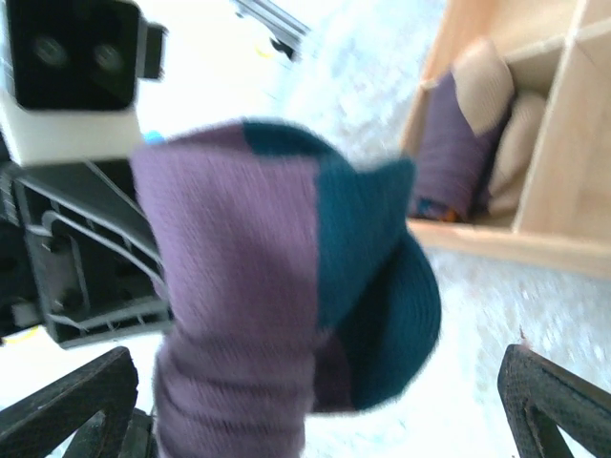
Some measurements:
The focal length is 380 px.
Quick one: in the hand's frame, is the wooden tray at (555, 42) up or down from the tool line, and how far?
A. 0.076 meters down
B. 0.076 meters up
B.
How far must the end effector move forward until its tips are level with the wooden tray?
A. 0.025 meters
B. 0.157 meters
C. 0.086 meters
D. 0.047 meters
B.
How much lateral travel brings the tool tip in line with the wooden tray?
A. 0.130 meters right
B. 0.130 meters left
A.
